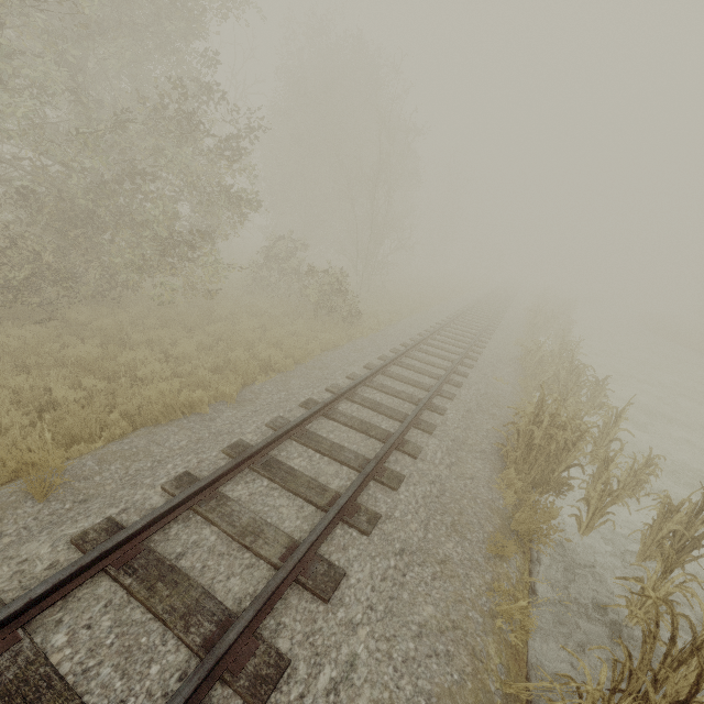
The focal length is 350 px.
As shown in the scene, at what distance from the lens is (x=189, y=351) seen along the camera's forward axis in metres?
8.90

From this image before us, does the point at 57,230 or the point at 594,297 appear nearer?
the point at 57,230

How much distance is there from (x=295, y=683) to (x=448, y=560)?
2.30 m

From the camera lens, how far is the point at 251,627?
311cm

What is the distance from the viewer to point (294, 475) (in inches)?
199

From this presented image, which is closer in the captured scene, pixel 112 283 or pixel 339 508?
pixel 339 508

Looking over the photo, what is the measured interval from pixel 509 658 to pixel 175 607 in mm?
3504

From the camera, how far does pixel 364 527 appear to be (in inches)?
174

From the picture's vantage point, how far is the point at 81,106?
10.4 metres

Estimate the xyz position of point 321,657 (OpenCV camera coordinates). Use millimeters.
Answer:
(-265, 2673, 3082)

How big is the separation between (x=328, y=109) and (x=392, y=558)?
26.2 meters

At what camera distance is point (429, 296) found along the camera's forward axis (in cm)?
2527

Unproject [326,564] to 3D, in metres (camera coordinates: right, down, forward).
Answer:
(-0.28, 2.32, 3.84)

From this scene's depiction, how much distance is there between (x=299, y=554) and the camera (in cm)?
369

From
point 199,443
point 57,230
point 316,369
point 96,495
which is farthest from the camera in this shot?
point 57,230

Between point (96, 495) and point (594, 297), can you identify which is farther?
point (594, 297)

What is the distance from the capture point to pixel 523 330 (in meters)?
19.8

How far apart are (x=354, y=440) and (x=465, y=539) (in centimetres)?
232

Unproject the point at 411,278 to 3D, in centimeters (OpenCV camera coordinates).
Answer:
(568, -693, 3334)

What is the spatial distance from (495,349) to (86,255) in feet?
48.4

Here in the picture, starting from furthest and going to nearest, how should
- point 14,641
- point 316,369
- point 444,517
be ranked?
point 316,369 → point 444,517 → point 14,641

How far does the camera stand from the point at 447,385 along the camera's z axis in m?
9.52
